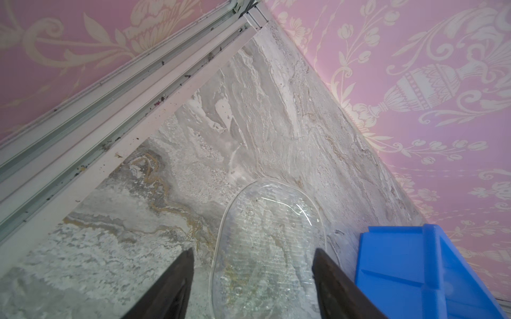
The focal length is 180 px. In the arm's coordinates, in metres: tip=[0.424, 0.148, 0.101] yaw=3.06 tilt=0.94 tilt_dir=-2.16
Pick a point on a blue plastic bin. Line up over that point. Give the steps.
Blue plastic bin: at (416, 277)
Going straight down, the gripper lands at: (201, 242)
Gap right in the picture ~ 0.228 m
Gap up in the picture ~ -0.043 m
Picture right, in the arm's axes = (cos(yaw), sin(yaw)) = (cos(3.06), sin(3.06)) = (-0.997, 0.082)
Picture up, in the arm's axes = (-sin(yaw), cos(yaw)) = (-0.082, -0.997)
Move = gap right * picture right + gap up * picture up = 0.228 * (-0.997, 0.082) + (-0.043) * (-0.082, -0.997) = (-0.224, 0.062) m
New position = tip + move = (0.424, 0.148) + (-0.224, 0.062) = (0.200, 0.210) m
Distance to move = sqrt((-0.224)**2 + 0.062**2) = 0.232 m
Lined up before moving (within 0.02 m)? 0.232 >= 0.02, so no
